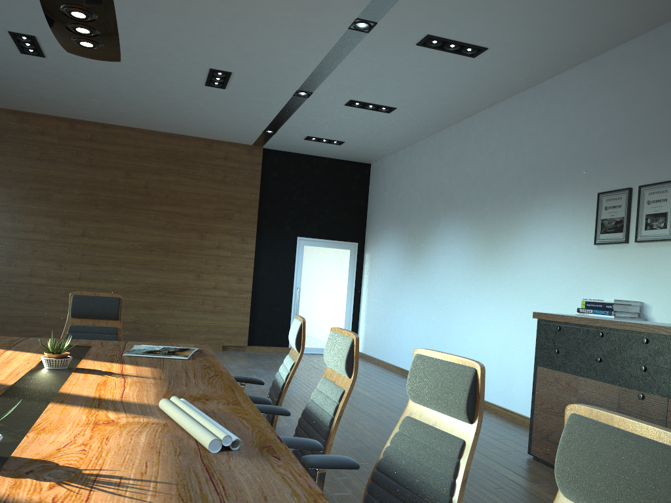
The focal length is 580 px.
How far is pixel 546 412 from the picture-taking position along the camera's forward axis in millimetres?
4753

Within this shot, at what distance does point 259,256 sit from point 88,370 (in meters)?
7.65

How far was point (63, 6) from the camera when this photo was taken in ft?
8.89

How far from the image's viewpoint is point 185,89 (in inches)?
297

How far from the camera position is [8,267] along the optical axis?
925cm

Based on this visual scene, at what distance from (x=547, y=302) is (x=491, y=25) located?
8.99 ft

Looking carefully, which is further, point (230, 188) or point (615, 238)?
point (230, 188)

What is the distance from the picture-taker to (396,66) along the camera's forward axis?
6214mm

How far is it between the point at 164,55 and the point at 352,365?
5150mm

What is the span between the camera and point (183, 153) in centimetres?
1006

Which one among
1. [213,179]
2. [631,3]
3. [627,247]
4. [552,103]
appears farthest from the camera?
[213,179]

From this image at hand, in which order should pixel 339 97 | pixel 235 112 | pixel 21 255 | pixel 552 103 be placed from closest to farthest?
pixel 552 103, pixel 339 97, pixel 235 112, pixel 21 255

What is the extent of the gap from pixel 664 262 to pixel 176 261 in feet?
25.0

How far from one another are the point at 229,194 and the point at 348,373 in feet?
26.7

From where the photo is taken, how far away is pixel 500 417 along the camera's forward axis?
646cm

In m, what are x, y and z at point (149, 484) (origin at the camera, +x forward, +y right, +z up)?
(1.46, -0.47, -0.52)

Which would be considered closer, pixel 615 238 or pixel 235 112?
pixel 615 238

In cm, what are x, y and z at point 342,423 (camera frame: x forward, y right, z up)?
(561, 7, -140)

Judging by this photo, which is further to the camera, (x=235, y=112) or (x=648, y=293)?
(x=235, y=112)

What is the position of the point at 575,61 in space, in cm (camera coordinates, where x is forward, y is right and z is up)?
(574, 237, 214)

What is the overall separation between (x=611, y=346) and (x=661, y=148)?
5.95 feet

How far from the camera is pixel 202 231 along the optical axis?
33.4 ft

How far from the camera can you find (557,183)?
597cm
